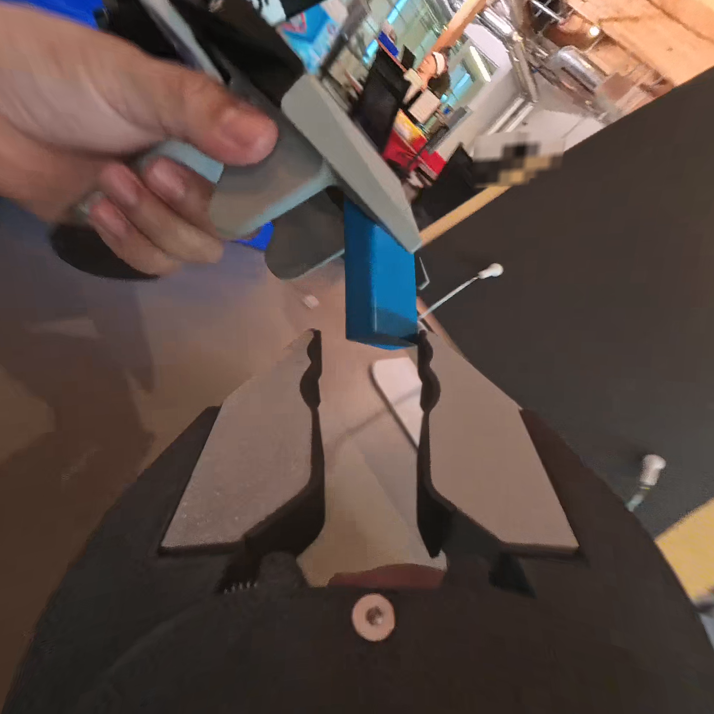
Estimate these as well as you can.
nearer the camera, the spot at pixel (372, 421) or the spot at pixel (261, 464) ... The spot at pixel (261, 464)
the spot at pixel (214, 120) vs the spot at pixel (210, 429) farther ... The spot at pixel (214, 120)
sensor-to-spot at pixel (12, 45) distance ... 13 cm
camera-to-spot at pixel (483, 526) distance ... 6 cm
